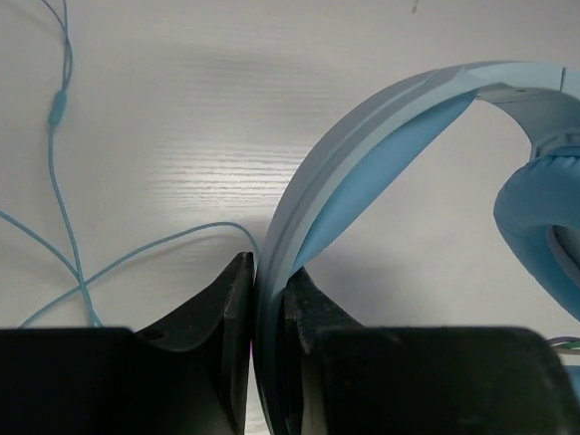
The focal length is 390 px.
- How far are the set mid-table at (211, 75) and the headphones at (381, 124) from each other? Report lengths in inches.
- Taking depth into account, the set mid-table at (211, 75) and the headphones at (381, 124) are 8.1in apart.
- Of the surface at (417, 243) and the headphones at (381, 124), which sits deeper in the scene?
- When the surface at (417, 243) and the headphones at (381, 124) are compared by camera distance, the farther is the surface at (417, 243).
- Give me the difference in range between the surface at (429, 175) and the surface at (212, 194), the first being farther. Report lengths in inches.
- Compared with the surface at (212, 194), the surface at (429, 175) is farther from the lens by 2.8in.
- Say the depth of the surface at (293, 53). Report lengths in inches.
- The z-distance from the camera to the surface at (293, 53) is 12.2in.
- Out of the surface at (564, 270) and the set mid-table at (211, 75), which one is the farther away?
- Given the surface at (564, 270) and the set mid-table at (211, 75), the farther one from the lens is the set mid-table at (211, 75).
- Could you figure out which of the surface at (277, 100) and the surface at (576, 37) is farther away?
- Of the surface at (277, 100) and the surface at (576, 37), the camera is farther from the surface at (576, 37).
